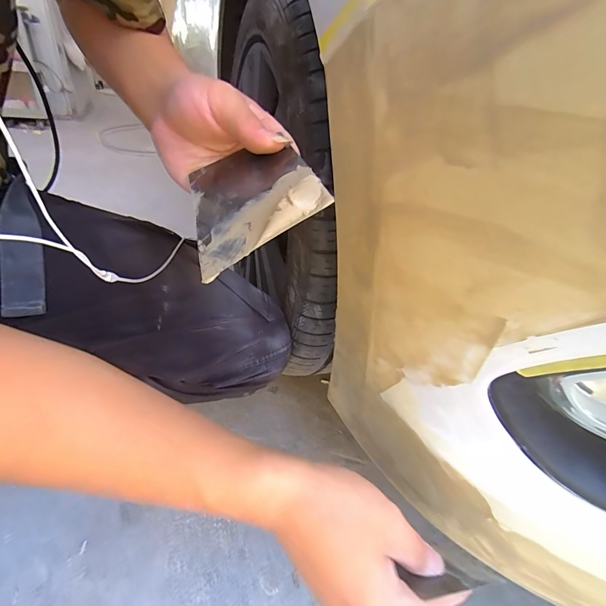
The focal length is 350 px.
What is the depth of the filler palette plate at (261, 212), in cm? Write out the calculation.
Endpoints: (201, 282), (333, 197)
Physical size ≈ 9.3 cm
Size in pixels = sqrt((333 - 201)^2 + (282 - 197)^2) = 157 px
Distance from the camera = focal length * physical size / size in pixels = 350 * 9.3 / 157 = 20.7 cm
